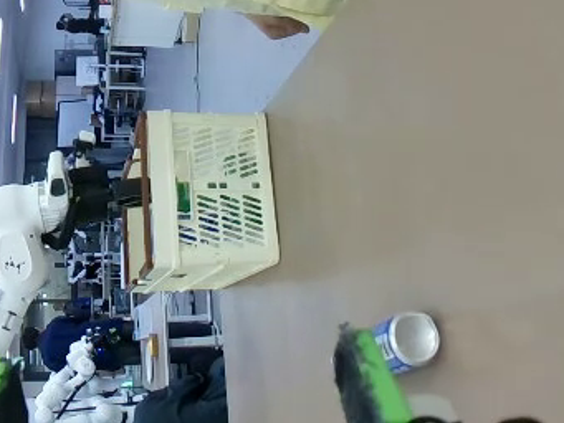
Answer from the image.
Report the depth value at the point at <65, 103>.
4588 millimetres
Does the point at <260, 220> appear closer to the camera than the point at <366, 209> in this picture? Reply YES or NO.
NO
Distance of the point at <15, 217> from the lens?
773 millimetres
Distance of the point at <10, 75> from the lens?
4468 millimetres
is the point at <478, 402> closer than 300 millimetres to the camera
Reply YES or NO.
NO
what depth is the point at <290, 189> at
834 millimetres
